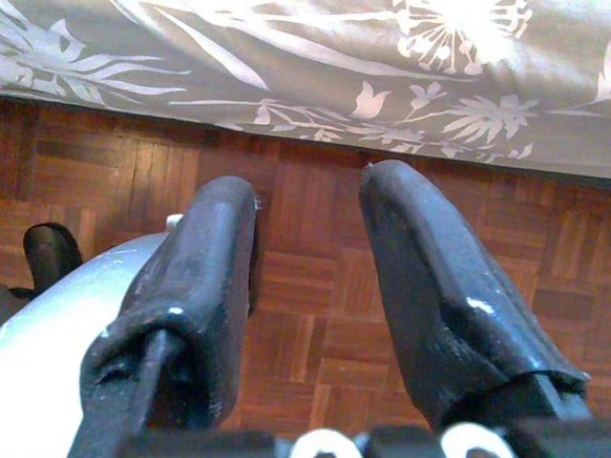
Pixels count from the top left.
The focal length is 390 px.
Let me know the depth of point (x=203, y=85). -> 324 millimetres
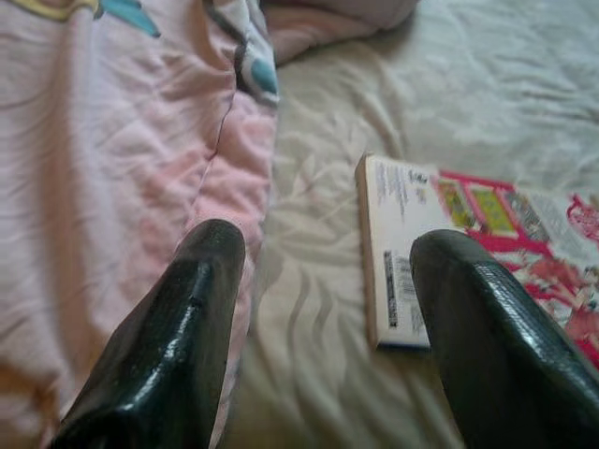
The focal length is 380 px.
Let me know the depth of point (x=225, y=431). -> 192 millimetres
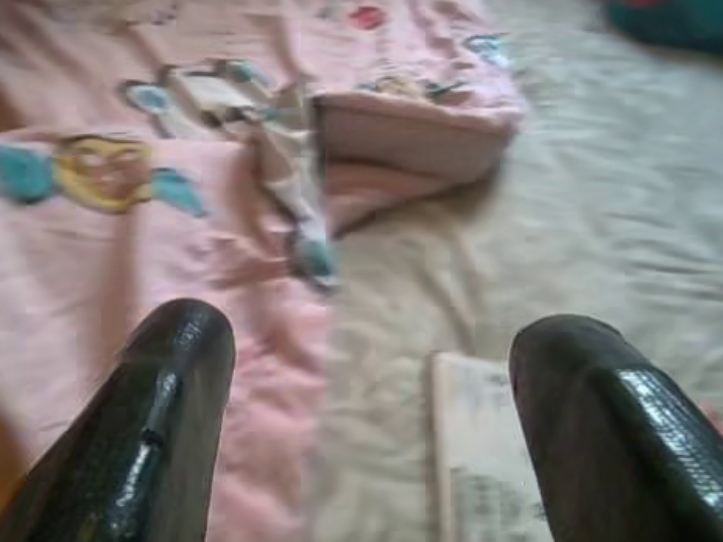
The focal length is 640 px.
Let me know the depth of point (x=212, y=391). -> 89 millimetres
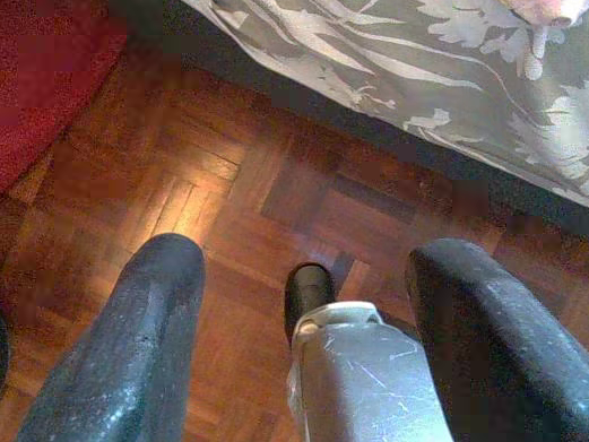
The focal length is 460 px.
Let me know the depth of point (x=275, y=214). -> 659 millimetres
